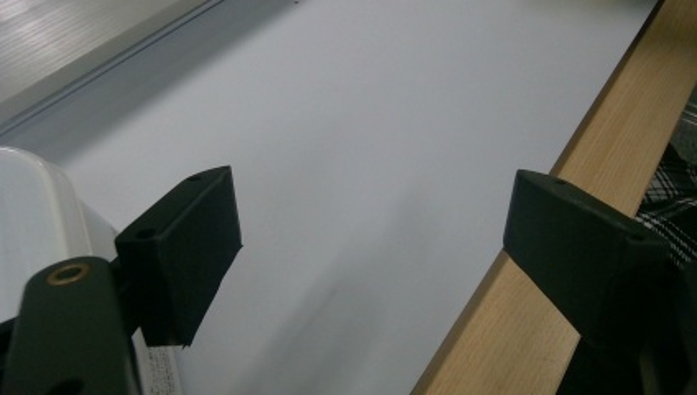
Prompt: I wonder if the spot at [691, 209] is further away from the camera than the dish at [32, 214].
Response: yes

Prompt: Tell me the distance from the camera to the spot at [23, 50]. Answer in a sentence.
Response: The spot at [23, 50] appears at a camera distance of 20.3 centimetres.

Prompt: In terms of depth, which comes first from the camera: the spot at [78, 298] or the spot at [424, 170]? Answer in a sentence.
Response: Of the two, the spot at [78, 298] and the spot at [424, 170], the one nearest the camera is the spot at [78, 298].

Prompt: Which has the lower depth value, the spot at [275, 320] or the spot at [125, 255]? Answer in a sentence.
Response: Of the spot at [125, 255] and the spot at [275, 320], the one nearer the lens is the spot at [125, 255].

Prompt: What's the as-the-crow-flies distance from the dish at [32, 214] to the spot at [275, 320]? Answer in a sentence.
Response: A straight line from the dish at [32, 214] to the spot at [275, 320] would be 8.4 centimetres long.

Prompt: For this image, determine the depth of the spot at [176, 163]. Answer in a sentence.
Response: The distance between the camera and the spot at [176, 163] comes out to 18.0 centimetres.

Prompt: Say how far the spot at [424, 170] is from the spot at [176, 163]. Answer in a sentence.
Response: Measured point to point, the spot at [424, 170] and the spot at [176, 163] are 12.5 centimetres apart.

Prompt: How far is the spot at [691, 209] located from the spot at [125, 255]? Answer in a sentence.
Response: The Euclidean distance from the spot at [691, 209] to the spot at [125, 255] measures 25.9 centimetres.

